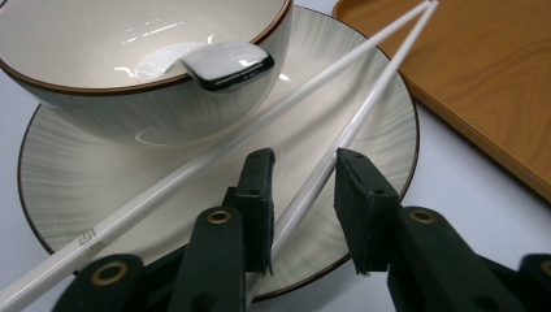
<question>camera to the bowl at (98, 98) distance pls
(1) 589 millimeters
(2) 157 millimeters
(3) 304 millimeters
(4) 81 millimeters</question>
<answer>4</answer>
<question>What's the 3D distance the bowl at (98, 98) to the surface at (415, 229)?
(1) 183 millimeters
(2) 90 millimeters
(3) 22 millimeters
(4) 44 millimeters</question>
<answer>2</answer>
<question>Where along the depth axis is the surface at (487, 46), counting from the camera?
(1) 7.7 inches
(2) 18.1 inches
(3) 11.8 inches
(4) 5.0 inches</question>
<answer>1</answer>
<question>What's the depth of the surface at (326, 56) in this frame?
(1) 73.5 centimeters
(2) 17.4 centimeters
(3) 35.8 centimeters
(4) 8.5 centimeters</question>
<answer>2</answer>
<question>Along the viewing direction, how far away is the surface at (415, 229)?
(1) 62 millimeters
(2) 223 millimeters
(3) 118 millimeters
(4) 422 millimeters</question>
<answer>1</answer>
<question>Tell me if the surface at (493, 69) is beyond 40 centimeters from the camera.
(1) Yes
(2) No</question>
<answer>2</answer>
